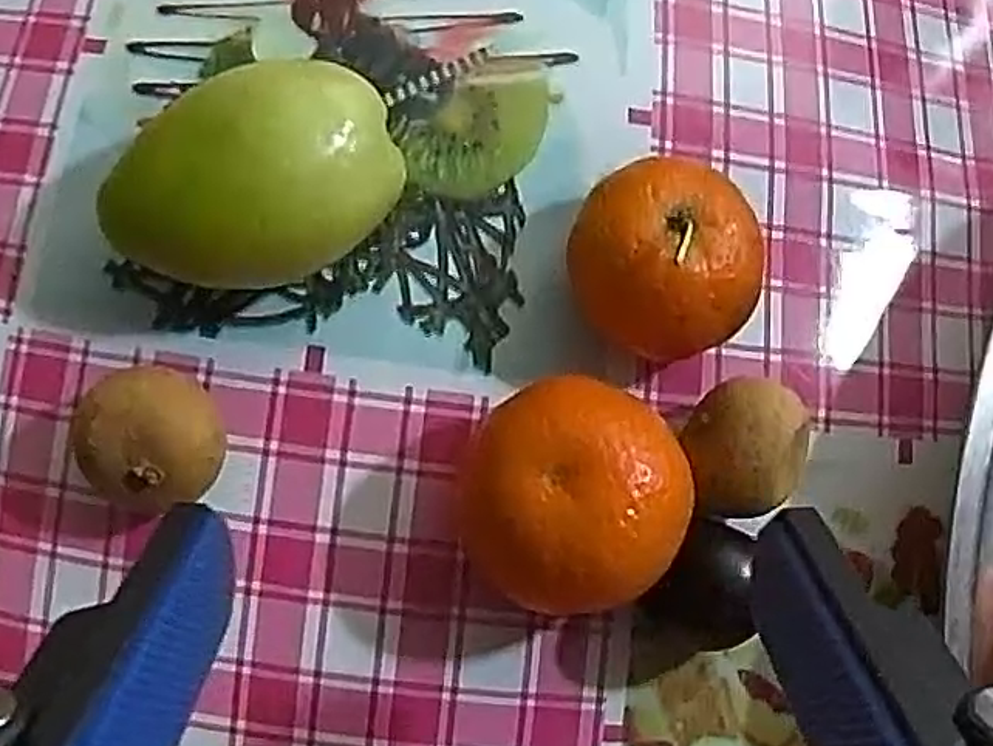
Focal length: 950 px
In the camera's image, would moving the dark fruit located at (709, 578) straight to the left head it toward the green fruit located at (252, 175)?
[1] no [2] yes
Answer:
[2]
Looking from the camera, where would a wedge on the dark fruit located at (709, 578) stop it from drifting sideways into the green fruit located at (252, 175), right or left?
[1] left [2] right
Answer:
[1]
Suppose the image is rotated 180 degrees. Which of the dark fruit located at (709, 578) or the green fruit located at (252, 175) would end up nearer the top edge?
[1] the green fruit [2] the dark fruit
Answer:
[2]
